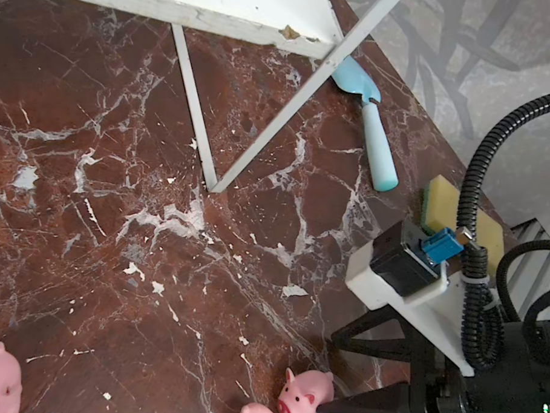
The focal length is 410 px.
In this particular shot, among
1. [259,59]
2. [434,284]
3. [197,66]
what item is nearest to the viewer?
[434,284]

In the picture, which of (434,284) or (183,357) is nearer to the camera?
(434,284)

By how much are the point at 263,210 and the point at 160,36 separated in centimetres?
20.0

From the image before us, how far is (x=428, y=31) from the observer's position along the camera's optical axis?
2.345 feet

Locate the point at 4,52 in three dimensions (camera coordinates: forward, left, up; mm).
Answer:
(308, 221, 118)

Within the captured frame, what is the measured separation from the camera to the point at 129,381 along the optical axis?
25.7 cm

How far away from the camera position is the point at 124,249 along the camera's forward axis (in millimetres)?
297

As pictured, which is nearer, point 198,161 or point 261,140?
point 261,140

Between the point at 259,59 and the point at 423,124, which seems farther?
the point at 423,124

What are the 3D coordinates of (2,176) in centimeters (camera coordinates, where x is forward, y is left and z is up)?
(26.4, 19.7, 2.1)

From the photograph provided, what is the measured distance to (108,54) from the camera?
1.215ft

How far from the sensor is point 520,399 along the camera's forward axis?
269 mm

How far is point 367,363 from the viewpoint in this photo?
0.393m

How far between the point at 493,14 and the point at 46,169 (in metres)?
0.636

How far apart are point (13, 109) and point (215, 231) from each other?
0.615 ft

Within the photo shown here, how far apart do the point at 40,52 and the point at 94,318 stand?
0.723ft

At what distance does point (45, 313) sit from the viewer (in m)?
0.243

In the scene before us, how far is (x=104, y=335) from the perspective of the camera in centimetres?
26.0

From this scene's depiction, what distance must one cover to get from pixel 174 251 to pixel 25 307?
0.121 meters

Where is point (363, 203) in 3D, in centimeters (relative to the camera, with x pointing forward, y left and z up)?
(49.6, -9.4, 0.1)

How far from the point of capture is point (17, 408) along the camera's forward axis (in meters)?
0.195

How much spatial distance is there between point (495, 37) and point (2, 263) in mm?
691

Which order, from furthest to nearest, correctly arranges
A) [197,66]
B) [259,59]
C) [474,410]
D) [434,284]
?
[259,59] > [197,66] > [474,410] > [434,284]
